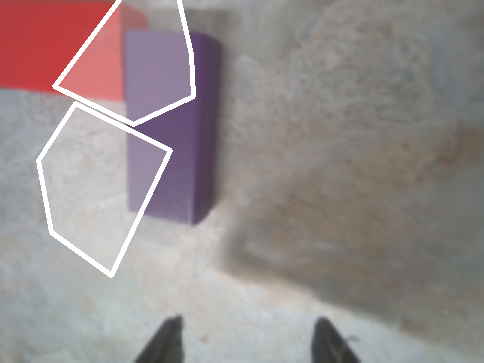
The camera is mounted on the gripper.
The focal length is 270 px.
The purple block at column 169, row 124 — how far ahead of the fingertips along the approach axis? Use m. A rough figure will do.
That'd be 0.03 m.

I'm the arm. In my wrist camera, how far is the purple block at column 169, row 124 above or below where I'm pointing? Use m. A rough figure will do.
That's 0.06 m up, gripper frame.

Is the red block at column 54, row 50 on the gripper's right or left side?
Pretty sure it's left.

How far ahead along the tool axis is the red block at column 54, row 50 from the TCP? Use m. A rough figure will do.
0.04 m in the pointing direction.

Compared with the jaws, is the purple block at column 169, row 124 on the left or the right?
From what I can see, left.

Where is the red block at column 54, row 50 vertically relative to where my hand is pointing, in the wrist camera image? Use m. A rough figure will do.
It's 0.08 m up.

